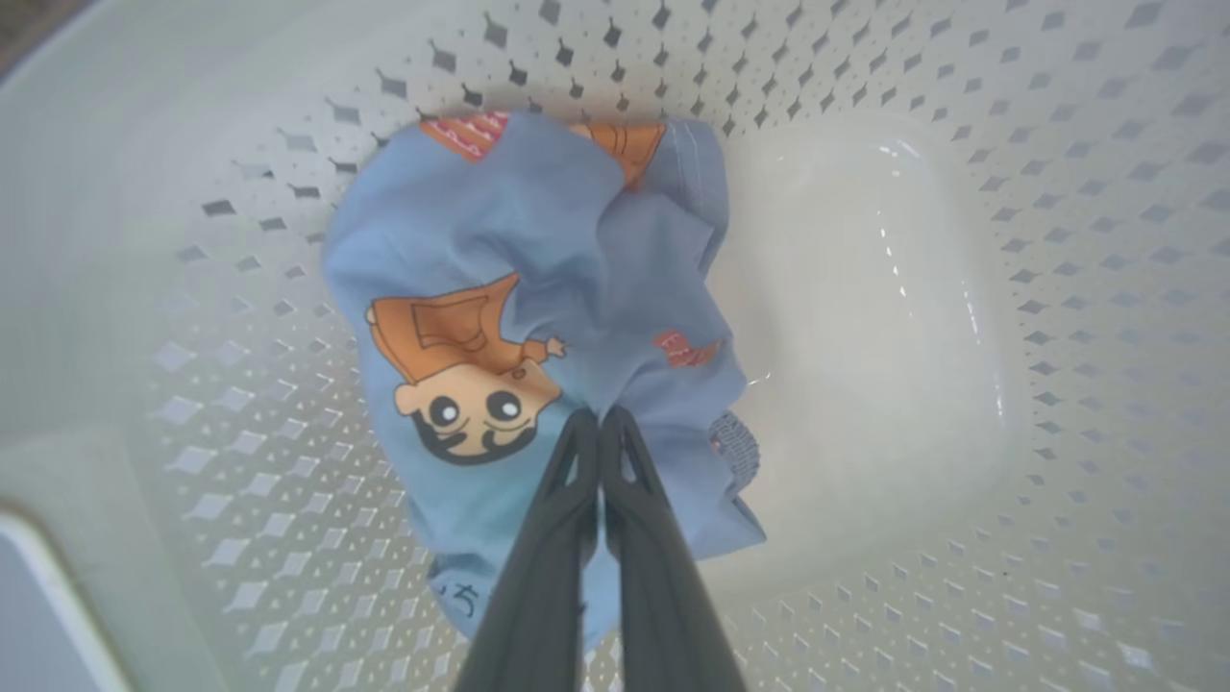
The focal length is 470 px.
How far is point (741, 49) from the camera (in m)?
0.147
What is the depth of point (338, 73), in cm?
10.1
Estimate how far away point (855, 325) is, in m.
0.198
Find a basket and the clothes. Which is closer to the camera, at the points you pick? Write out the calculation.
Basket: at (960, 97), depth ≈ 15.7 cm
Clothes: at (518, 287), depth ≈ 11.4 cm
Compare the depths: 11.4 < 15.7
Answer: clothes
